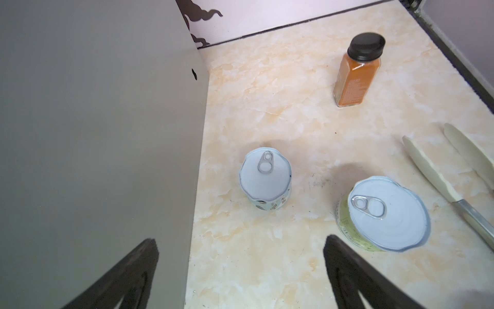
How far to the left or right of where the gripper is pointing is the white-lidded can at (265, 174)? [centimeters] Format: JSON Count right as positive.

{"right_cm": 3.7}

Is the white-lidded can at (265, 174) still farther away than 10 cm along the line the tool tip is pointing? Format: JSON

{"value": true}

